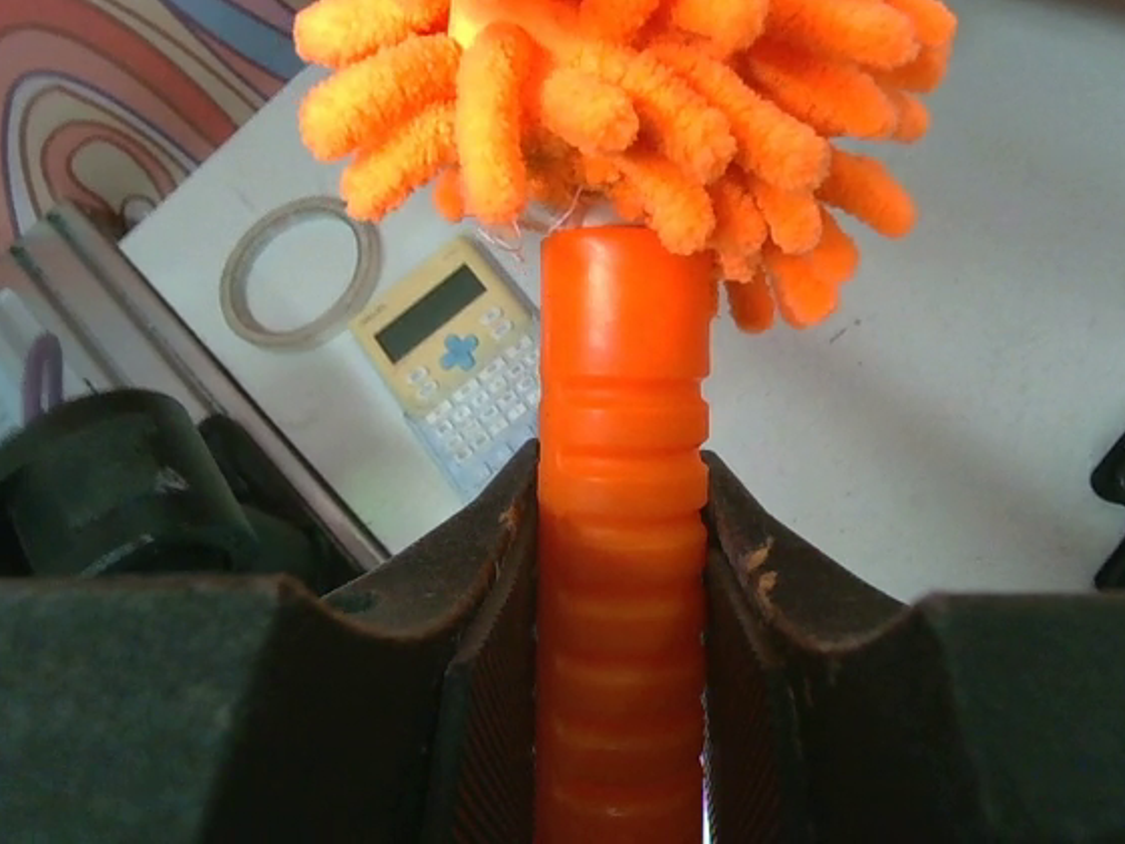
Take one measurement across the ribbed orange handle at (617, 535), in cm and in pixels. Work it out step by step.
Actual size ~ 2.2 cm
Edges: (542, 534), (707, 537)
Apparent size = sqrt((707 - 542)**2 + (537 - 534)**2) = 165 px
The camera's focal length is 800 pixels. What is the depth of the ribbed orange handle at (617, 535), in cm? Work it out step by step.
Distance from the camera = focal length * actual size / apparent size = 800 * 2.2 / 165 = 10.7 cm
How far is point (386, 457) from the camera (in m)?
0.39
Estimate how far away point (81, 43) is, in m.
0.47
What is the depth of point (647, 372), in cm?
10.3
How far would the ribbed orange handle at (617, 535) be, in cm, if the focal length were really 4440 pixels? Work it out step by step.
Distance from the camera = focal length * actual size / apparent size = 4440 * 2.2 / 165 = 59.2 cm
